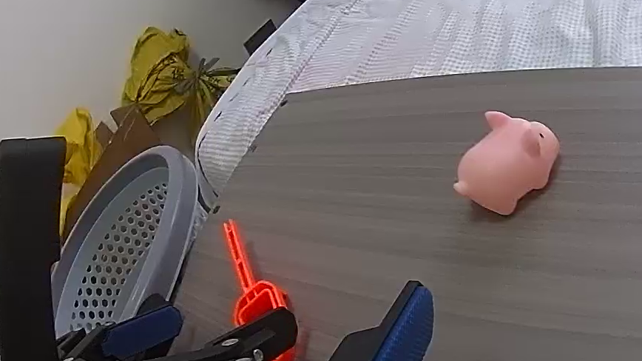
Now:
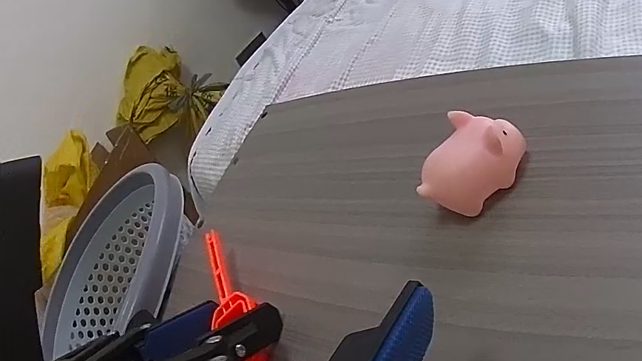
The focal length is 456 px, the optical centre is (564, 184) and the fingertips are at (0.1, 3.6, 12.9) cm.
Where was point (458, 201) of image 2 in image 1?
[494, 200]
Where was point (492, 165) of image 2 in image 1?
[529, 166]
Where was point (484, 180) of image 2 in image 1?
[520, 180]
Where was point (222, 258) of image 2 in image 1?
[242, 247]
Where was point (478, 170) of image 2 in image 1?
[514, 171]
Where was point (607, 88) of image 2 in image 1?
[634, 98]
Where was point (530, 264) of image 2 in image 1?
[558, 264]
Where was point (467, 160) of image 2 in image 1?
[505, 160]
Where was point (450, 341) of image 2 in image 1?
[464, 335]
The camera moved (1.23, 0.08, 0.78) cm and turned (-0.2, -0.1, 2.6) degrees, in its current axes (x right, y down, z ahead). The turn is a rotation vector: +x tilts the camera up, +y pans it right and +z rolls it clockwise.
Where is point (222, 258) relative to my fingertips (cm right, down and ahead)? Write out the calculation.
Same point in image 1: (242, 247)
Lens distortion: too large to triangulate
Depth by eye ≈ 20.0 cm
Right of the camera ≈ -19.2 cm
Down from the camera ≈ 4.2 cm
Offset = (right, down, depth) - fingertips = (-19.2, 4.2, 20.0) - (0.1, 3.6, 12.9) = (-19.3, 0.6, 7.1) cm
If I closed now, would that point be between the fingertips? no
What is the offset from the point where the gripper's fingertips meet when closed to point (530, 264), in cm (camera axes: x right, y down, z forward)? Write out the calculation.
Same point in image 1: (558, 264)
Lens distortion: small
Without the rotation = (558, 264) rotated by (0.2, 0.1, -2.6) degrees = (562, 263)
Parallax in x = 562 - 530 = 32 px
Pixels from centre = 562 - 564 = -2 px
Depth = (focal length × move right - pixels from centre × move ahead) / parallax = (456 × 1.23 - (-2) × 0.78) / 32 = (560.88 - (-1.56)) / 32 = 562.44 / 32 = 17.6 cm
Right of the camera = (x - centre x) × depth / focal length = (530 - 564) × 17.6 / 456 = -1.3 cm
Down from the camera = (y - centre y) × depth / focal length = (264 - 184) × 17.6 / 456 = 3.1 cm
Offset = (right, down, depth) - fingertips = (-1.3, 3.1, 17.6) - (0.1, 3.6, 12.9) = (-1.4, -0.5, 4.7) cm
If I closed now, would that point be between the fingertips? no
